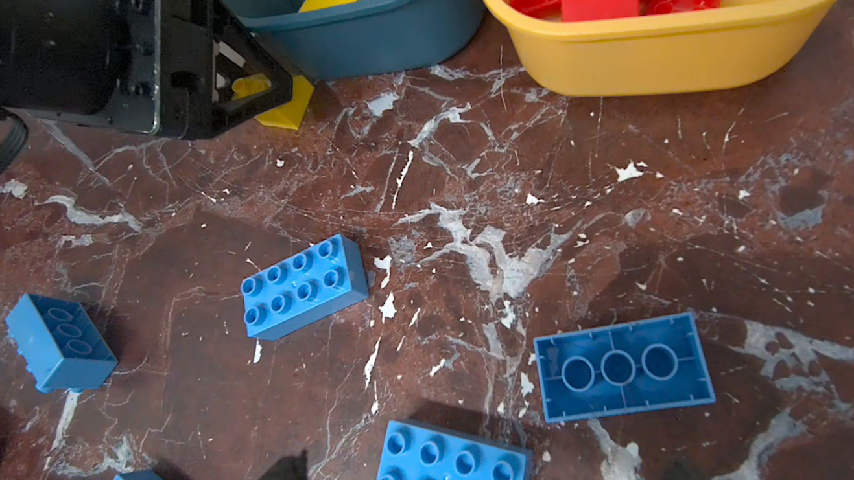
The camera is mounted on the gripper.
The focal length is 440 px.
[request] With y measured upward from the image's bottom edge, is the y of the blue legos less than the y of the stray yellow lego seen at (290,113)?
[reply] Yes
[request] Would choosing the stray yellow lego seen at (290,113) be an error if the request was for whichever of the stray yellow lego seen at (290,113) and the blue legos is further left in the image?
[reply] Yes
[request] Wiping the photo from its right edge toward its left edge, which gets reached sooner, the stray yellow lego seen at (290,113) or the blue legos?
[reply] The stray yellow lego
